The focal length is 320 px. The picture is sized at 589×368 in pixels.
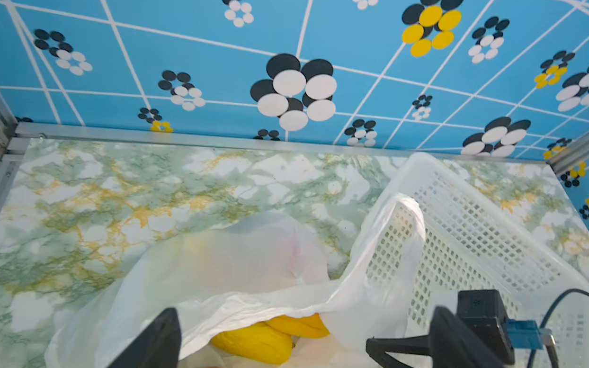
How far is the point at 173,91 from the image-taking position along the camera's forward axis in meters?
0.508

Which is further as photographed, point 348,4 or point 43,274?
point 43,274

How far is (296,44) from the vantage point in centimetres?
45.4

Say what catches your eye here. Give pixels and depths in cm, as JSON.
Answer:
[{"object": "white perforated basket", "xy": [493, 231], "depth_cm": 54.7}]

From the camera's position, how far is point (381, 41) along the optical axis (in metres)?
0.464

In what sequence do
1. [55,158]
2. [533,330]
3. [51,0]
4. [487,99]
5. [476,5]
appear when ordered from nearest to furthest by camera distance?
[533,330], [51,0], [476,5], [55,158], [487,99]

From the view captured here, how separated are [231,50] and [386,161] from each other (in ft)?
1.250

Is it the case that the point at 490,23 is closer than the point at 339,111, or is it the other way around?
the point at 490,23

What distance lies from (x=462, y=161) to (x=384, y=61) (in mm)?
352

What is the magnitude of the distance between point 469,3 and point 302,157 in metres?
0.358

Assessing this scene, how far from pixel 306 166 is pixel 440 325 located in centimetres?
51.9

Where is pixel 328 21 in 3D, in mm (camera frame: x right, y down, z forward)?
(50, -216, 426)

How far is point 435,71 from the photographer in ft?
1.733

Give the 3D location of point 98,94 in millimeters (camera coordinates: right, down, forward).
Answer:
(-310, -135, 499)

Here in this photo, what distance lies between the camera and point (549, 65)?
1.769ft

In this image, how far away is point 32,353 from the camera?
1.312 ft

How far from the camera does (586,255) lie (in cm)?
67.7

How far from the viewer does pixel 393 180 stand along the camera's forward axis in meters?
0.506
